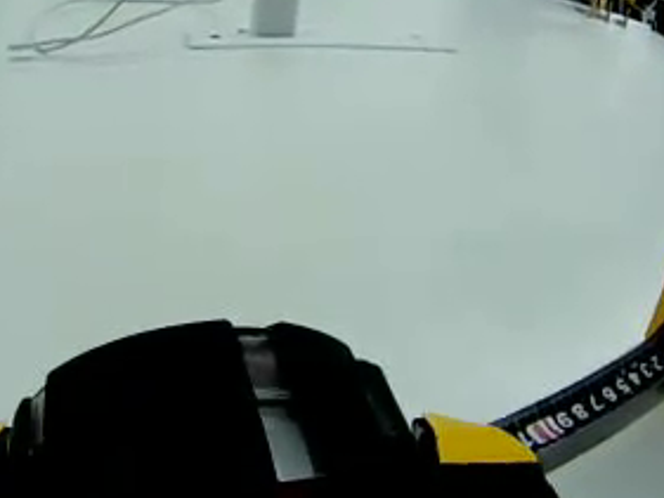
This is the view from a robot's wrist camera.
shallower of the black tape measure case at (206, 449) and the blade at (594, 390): The black tape measure case
